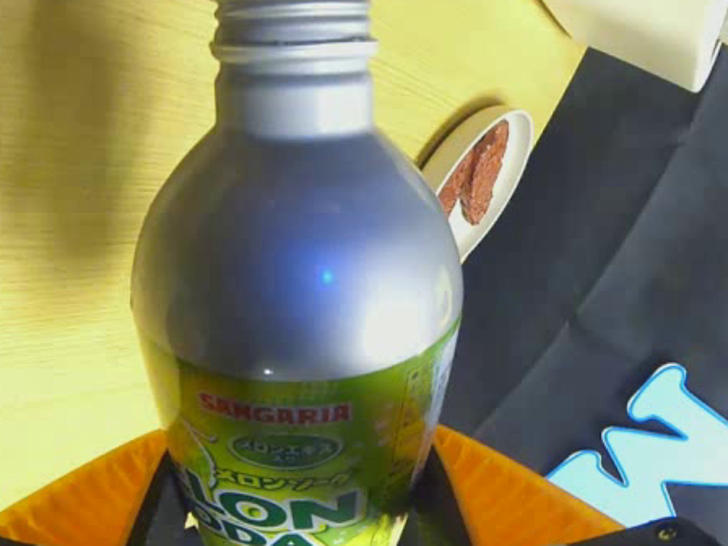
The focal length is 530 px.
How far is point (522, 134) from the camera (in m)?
0.495
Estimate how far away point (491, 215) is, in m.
0.551
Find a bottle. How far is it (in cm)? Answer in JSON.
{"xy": [298, 262], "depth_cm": 7.9}
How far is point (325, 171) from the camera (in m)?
0.083
